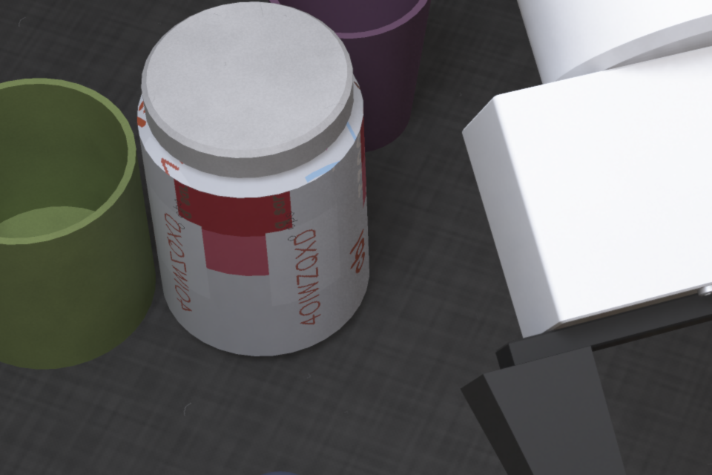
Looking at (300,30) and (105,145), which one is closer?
(300,30)

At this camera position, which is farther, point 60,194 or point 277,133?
point 60,194

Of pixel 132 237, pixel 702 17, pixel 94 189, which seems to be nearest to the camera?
pixel 702 17

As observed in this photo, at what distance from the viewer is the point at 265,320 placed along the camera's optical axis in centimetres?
88.1

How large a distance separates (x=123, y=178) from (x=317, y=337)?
10.2cm

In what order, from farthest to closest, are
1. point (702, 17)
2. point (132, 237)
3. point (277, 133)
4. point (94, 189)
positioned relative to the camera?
point (94, 189) > point (132, 237) > point (277, 133) > point (702, 17)

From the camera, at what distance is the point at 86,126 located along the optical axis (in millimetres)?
907

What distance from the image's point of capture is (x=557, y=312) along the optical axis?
506mm

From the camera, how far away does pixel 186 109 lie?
82.4 cm

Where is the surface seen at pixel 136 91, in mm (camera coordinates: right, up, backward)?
(-96, 63, -998)

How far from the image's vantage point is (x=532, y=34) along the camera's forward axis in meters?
0.539

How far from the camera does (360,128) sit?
844 mm

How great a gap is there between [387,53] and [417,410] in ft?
0.473

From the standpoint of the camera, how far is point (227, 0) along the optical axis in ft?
3.383

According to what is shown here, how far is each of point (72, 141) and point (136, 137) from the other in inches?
2.58

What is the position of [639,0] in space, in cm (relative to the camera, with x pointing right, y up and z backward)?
(6.3, 5.3, -51.1)

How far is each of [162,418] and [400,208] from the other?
0.139m

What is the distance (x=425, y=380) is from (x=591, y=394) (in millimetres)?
391

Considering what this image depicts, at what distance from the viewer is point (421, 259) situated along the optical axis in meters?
0.935

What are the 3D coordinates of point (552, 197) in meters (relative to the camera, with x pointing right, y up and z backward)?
(0.044, 0.009, -0.511)

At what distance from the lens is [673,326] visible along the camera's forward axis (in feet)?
1.712

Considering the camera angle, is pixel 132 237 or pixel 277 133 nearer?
pixel 277 133

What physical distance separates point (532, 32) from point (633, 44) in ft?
0.111
